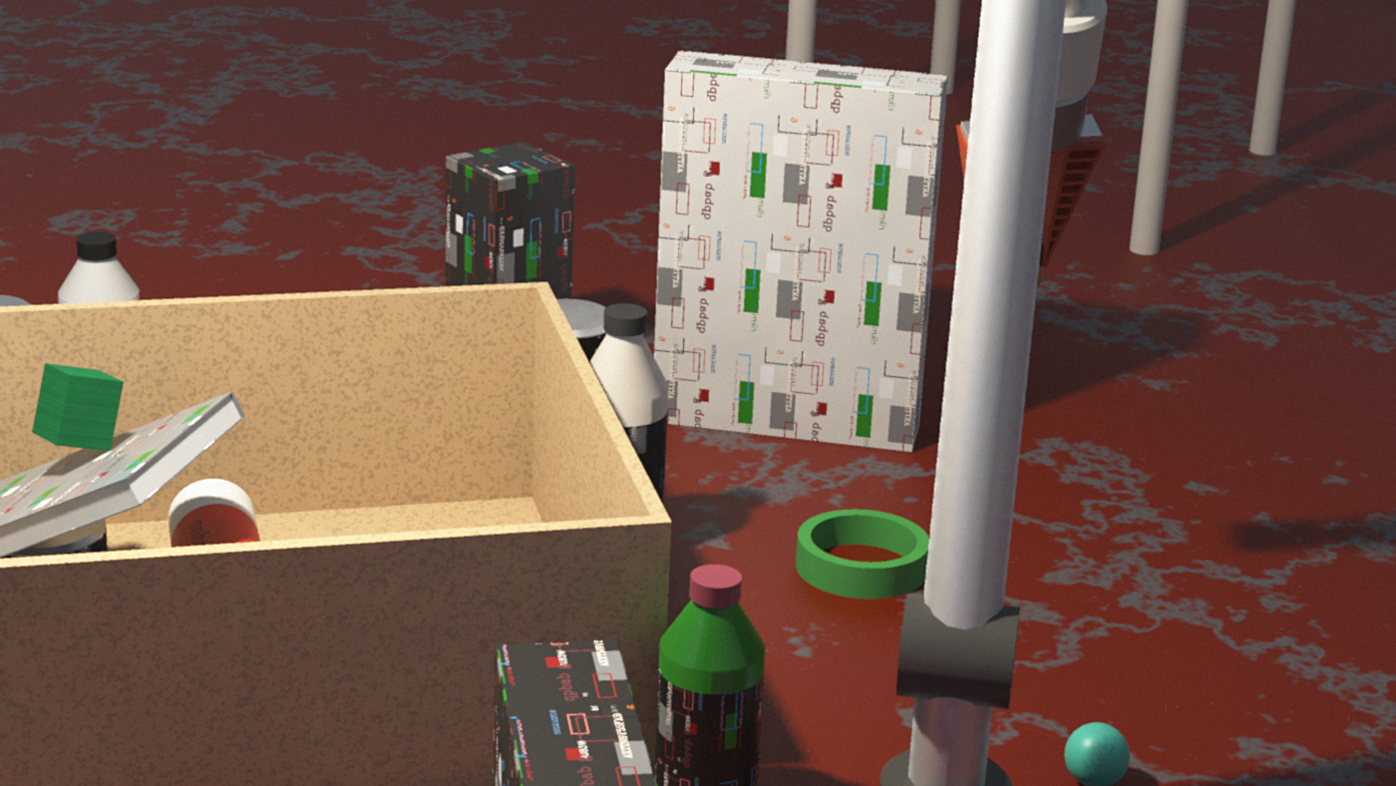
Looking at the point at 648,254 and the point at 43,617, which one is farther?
the point at 648,254

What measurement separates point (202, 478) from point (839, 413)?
50.2 cm

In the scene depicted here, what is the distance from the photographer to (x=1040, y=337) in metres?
2.298

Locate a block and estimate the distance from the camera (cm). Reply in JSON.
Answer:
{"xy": [77, 407], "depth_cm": 169.0}

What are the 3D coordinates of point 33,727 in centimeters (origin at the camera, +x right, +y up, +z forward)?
(-38.0, -19.1, 149.3)

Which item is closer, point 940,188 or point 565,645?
point 565,645

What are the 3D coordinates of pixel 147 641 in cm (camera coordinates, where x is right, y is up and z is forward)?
(-31.4, -14.2, 148.9)

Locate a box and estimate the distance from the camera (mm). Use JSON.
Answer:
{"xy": [797, 246], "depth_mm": 2011}

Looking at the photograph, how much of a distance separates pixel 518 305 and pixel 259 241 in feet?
2.046

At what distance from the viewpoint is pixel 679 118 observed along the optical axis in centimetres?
198.9

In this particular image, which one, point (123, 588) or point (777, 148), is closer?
point (123, 588)

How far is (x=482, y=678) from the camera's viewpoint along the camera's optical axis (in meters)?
1.550

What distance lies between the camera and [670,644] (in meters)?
1.524

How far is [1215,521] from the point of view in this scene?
6.454 feet

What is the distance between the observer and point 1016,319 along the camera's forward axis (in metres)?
1.459

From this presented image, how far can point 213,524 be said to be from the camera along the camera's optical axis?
1750mm

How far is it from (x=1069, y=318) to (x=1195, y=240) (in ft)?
0.889

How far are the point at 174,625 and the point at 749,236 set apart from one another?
0.675 meters

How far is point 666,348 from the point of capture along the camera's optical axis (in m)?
2.064
